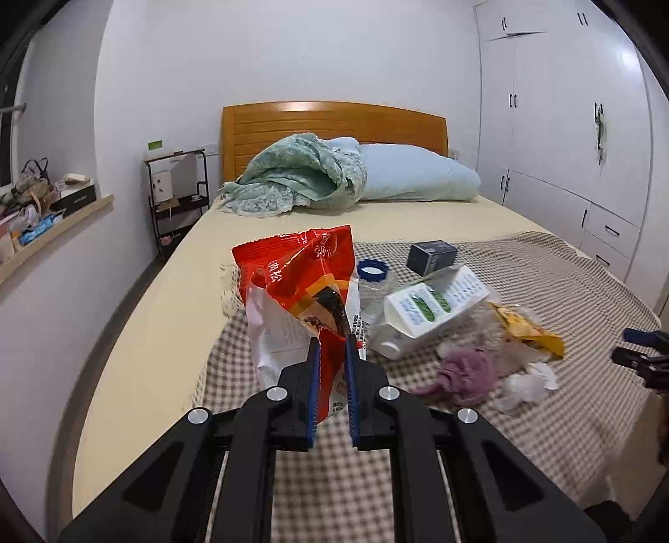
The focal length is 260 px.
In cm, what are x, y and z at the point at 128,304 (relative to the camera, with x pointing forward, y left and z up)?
(108.2, 110.7, -12.7)

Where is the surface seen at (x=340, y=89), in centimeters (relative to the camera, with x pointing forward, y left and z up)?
(149.3, -6.6, 139.5)

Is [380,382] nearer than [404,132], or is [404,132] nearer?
[380,382]

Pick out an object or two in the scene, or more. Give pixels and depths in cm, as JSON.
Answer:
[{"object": "red snack bag", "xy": [307, 293], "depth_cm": 12.6}]

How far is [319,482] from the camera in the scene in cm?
19.7

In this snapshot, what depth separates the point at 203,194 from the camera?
5.131 feet

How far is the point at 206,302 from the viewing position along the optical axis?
46.6cm

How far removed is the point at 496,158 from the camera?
173.4 cm

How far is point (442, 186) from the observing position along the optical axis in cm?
123.1

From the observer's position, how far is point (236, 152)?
149.6 cm

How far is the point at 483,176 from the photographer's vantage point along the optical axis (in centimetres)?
195.9

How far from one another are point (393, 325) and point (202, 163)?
1.747m

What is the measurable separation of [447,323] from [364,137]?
5.611 ft

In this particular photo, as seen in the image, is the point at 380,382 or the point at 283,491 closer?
the point at 380,382

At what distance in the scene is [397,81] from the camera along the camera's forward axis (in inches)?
59.79

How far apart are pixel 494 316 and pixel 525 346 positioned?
0.261 ft

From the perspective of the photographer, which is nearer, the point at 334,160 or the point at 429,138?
the point at 334,160

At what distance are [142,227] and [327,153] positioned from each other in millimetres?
1283
